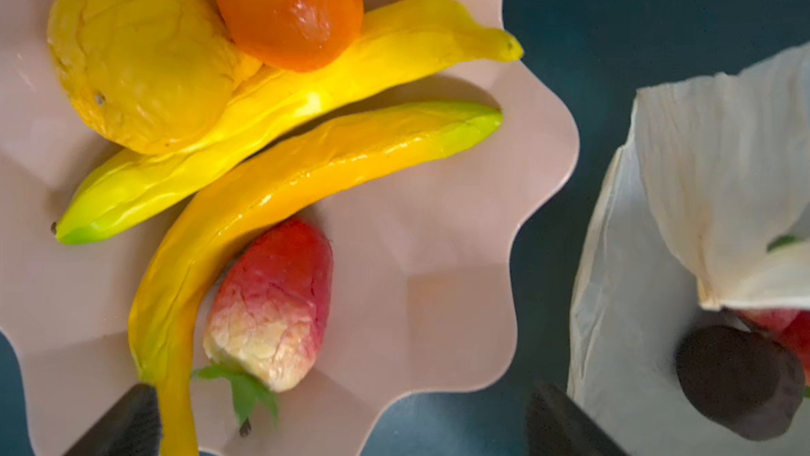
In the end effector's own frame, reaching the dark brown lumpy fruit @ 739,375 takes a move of 9 in to the right, 6 in down and 5 in forward.
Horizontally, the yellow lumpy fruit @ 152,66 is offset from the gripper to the left.
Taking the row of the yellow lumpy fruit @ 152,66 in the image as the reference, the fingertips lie below it.
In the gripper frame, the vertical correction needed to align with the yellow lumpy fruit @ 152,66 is 2 in up.
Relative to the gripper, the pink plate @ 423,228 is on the right.
